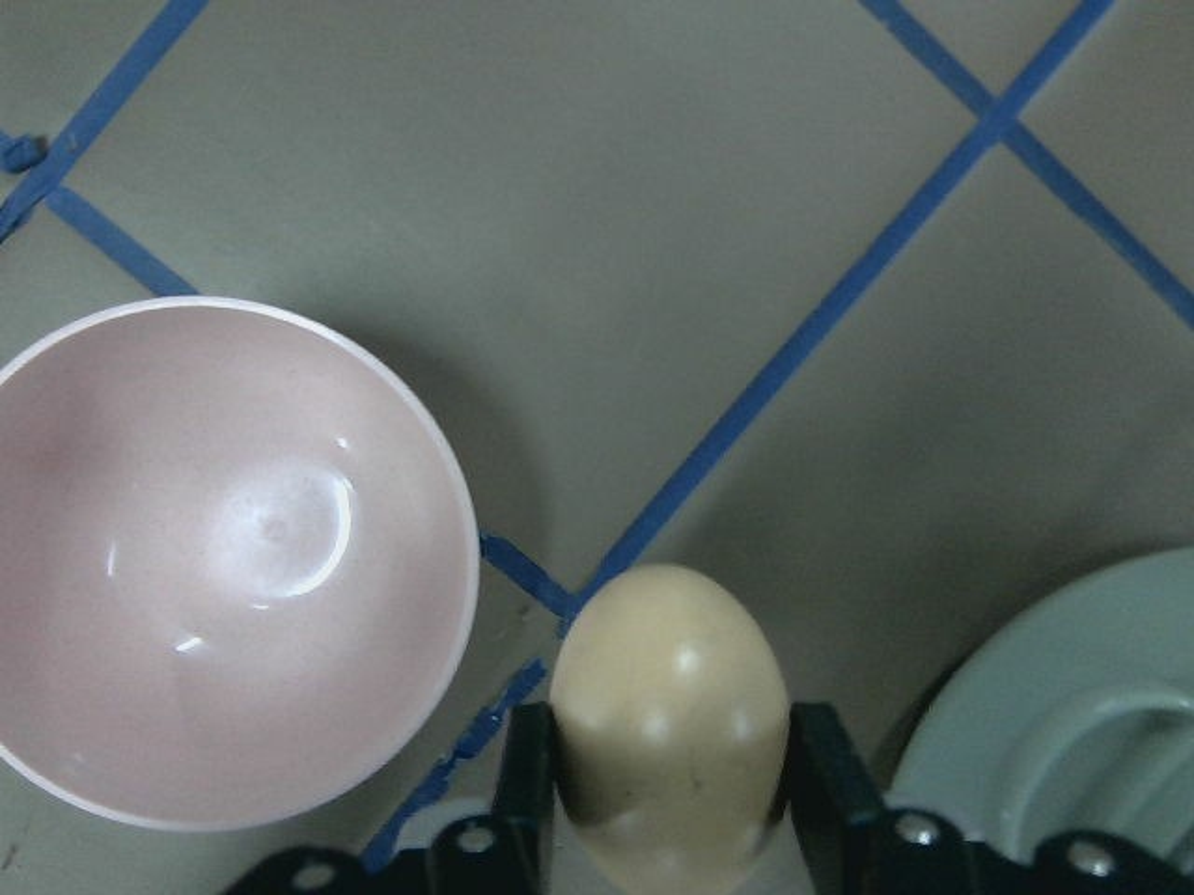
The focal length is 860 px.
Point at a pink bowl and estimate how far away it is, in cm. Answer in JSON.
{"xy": [237, 530], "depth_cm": 29.5}
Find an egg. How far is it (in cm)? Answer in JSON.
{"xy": [668, 698], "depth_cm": 13.6}
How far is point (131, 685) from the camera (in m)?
0.275
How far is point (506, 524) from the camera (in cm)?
31.3
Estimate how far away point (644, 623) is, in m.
0.145
